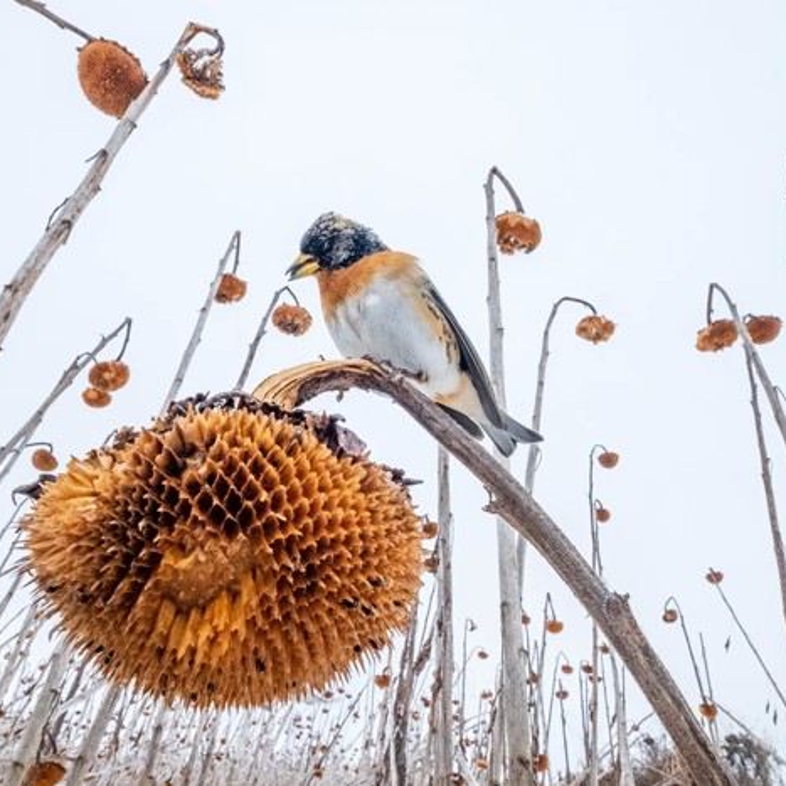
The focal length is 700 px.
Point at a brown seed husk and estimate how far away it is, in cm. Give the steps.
Pixel: (226, 552)
Endpoints: (31, 556), (421, 552)
Size in the image = sqrt((421 - 31)^2 + (556 - 552)^2) = 390 px
Physical size ≈ 15.0 cm
Distance = focal length * physical size / size in the image = 700 * 15.0 / 390 = 26.9 cm
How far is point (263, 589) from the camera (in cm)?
26.2
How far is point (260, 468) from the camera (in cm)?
27.3
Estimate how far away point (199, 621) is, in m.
0.263
